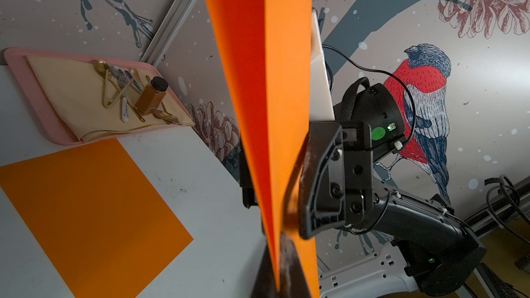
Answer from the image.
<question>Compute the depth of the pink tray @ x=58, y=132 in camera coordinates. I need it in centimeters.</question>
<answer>Roughly 47.7 centimeters from the viewpoint.</answer>
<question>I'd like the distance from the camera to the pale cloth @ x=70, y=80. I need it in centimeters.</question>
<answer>Looks like 57.2 centimeters.</answer>
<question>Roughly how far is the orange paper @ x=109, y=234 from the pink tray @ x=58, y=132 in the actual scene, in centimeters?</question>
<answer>Roughly 22.5 centimeters.</answer>
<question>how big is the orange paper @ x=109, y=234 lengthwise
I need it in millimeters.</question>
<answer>292 millimeters, roughly.</answer>
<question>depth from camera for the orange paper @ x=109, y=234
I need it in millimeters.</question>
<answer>Somewhere near 427 millimeters.</answer>
